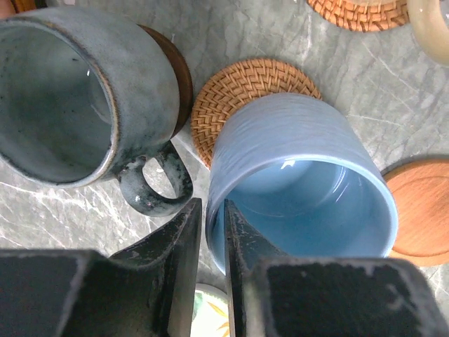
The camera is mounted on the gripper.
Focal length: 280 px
Would a person facing the camera see the light blue cup @ column 290, row 196 to the right of the dark grey cup @ column 89, row 91?
No
From the camera, which is not to the right of the other, the light blue cup @ column 290, row 196 or the dark grey cup @ column 89, row 91?
The dark grey cup
If the photo is trimmed a little at a time from the bottom, which of the light blue cup @ column 290, row 196 or the dark grey cup @ column 89, row 91 gets cut off first?
The light blue cup
